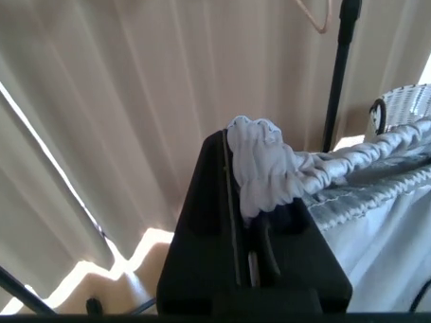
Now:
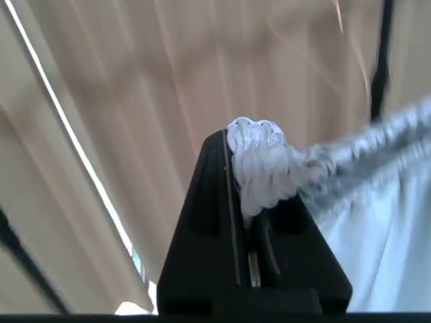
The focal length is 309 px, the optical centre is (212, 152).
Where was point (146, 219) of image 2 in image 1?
[95, 171]
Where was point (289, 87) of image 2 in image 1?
[250, 22]
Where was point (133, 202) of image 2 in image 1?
[78, 152]
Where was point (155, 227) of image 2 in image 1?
[107, 179]
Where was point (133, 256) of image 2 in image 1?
[84, 210]
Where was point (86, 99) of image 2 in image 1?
[6, 29]
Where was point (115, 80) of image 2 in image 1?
[41, 5]
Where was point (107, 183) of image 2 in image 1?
[45, 131]
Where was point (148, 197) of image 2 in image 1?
[96, 147]
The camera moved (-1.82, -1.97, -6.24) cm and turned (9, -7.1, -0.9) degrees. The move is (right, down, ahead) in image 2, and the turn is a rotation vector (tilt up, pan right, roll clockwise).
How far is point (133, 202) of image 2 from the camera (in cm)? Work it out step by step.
Same point in image 1: (78, 152)
Lens distortion: small
Corrected for the turn = (78, 152) rotated by (-9, 7.1, 0.9) degrees = (120, 198)
Disparity in x = 120 - 133 = -13 px
Pixels from centre = 120 - 212 = -92 px
Depth = (focal length * move right - pixels from centre * move ahead) / disparity = (309 * (-1.82) - (-92) * (-6.24)) / (-13) = (-562.38 - 574.08) / (-13) = -1136.46 / (-13) = 87.4 cm
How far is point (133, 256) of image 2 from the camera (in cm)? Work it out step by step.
Same point in image 1: (84, 210)
Lens distortion: small
Corrected for the turn = (84, 210) rotated by (-9, 7.1, 0.9) degrees = (121, 257)
Disparity in x = 121 - 133 = -12 px
Pixels from centre = 121 - 212 = -91 px
Depth = (focal length * move right - pixels from centre * move ahead) / disparity = (309 * (-1.82) - (-91) * (-6.24)) / (-12) = (-562.38 - 567.84) / (-12) = -1130.22 / (-12) = 94.2 cm
